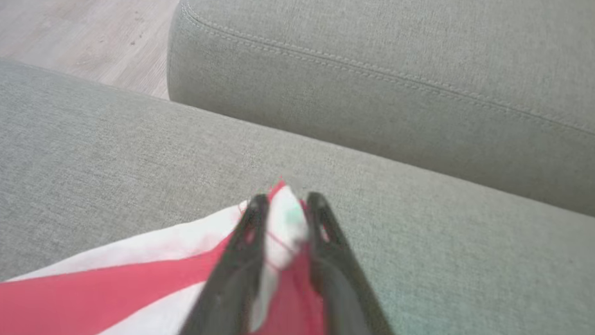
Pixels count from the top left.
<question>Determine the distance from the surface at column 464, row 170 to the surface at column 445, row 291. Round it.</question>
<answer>20 centimetres</answer>
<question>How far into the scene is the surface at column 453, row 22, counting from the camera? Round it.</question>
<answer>31 centimetres</answer>
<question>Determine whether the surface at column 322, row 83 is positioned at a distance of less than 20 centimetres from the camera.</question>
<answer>no</answer>
